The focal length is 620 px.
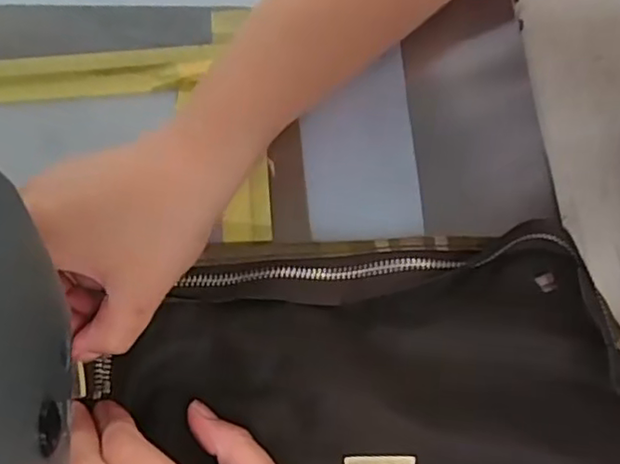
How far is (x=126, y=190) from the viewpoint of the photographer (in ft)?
0.811

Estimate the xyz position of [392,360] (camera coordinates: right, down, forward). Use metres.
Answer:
(0.037, 0.058, 0.278)

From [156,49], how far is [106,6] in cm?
4.1

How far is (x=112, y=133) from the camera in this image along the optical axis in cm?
32.7

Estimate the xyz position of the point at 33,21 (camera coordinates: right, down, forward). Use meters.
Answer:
(-0.151, -0.114, 0.339)

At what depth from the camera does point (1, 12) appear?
0.340 meters

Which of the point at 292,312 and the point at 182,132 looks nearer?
the point at 182,132

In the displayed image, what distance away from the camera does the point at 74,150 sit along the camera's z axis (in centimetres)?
32.4

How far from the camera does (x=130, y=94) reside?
0.330m

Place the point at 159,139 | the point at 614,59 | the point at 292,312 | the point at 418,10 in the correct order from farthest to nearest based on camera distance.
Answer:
the point at 614,59
the point at 418,10
the point at 292,312
the point at 159,139

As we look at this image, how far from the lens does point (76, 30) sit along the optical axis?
0.340m

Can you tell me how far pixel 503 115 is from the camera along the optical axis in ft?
1.282

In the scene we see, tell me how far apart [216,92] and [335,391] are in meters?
0.138

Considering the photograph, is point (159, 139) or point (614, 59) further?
point (614, 59)

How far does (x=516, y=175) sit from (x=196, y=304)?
0.210 metres

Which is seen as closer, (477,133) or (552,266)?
(552,266)

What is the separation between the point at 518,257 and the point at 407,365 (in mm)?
77

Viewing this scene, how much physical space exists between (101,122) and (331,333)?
165mm

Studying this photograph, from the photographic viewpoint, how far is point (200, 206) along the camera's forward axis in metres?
0.259

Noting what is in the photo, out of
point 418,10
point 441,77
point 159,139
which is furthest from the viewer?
point 441,77

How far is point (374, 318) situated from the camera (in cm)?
28.2

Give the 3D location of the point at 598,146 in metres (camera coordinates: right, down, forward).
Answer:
(0.152, -0.044, 0.341)
